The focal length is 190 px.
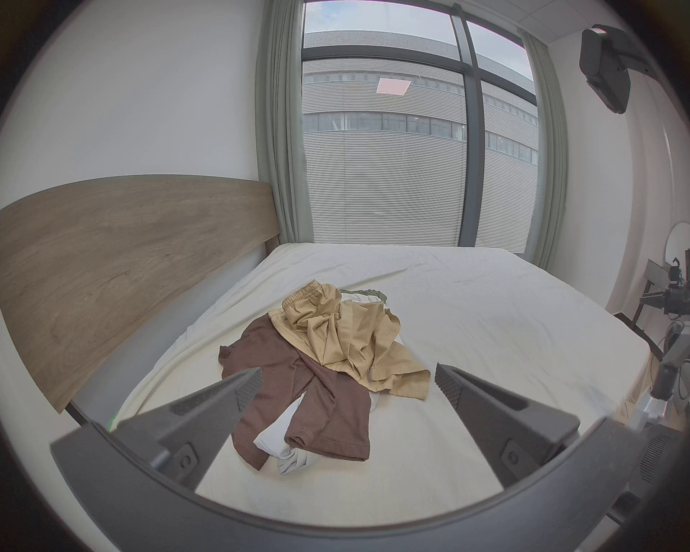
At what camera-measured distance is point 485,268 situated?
923 millimetres

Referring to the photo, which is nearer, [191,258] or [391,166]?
[191,258]

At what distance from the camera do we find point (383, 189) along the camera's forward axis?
1.40 metres

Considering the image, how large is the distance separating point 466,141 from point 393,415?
75.84 inches

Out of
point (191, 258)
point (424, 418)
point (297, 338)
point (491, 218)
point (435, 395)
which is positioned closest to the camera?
point (424, 418)

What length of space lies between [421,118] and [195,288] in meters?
1.84

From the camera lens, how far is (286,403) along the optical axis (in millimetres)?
281

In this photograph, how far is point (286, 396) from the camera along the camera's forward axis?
0.29 m

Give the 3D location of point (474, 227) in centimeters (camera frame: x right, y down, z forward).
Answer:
(111.3, -41.5, 136.0)

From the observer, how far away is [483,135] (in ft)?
3.41

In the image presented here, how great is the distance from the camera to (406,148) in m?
1.26

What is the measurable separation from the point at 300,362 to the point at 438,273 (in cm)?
78.0

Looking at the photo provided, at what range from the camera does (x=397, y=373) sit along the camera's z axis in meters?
0.35

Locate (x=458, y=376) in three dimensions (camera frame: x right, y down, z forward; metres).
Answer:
(0.056, 0.049, 0.075)

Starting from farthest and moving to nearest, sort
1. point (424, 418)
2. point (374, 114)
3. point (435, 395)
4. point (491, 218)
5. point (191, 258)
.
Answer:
point (491, 218), point (374, 114), point (191, 258), point (435, 395), point (424, 418)

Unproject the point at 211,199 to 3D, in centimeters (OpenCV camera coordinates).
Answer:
(-55.2, -31.5, 63.7)

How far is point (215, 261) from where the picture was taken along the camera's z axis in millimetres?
666

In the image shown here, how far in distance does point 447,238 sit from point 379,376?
5.167 ft

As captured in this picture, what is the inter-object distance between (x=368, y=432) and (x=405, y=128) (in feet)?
5.80

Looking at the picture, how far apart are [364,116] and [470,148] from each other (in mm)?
917

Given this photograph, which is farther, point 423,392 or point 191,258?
point 191,258

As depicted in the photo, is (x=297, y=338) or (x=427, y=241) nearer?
(x=297, y=338)

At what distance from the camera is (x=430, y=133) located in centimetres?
119.8
